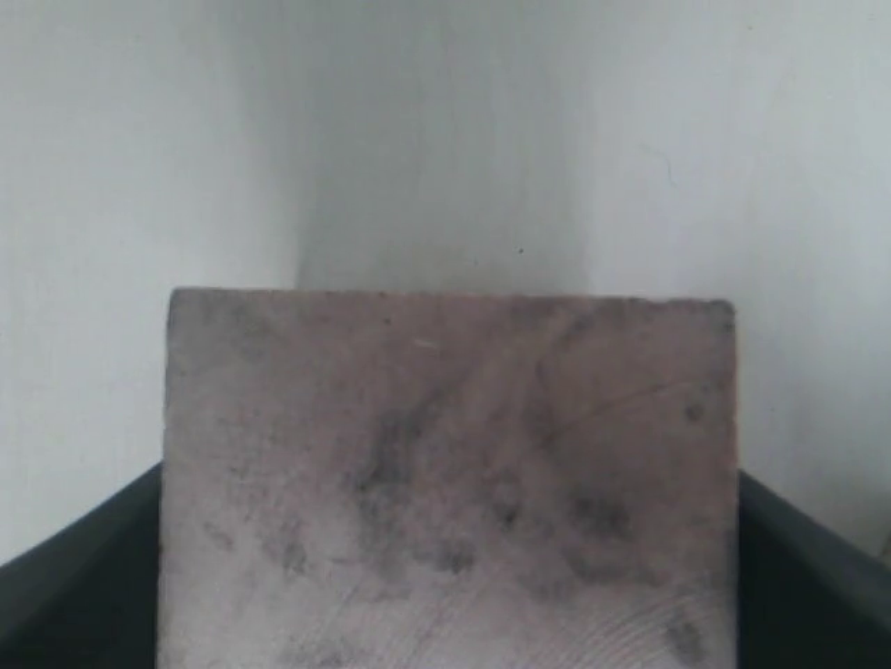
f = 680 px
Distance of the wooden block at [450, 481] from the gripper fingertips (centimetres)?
4.6

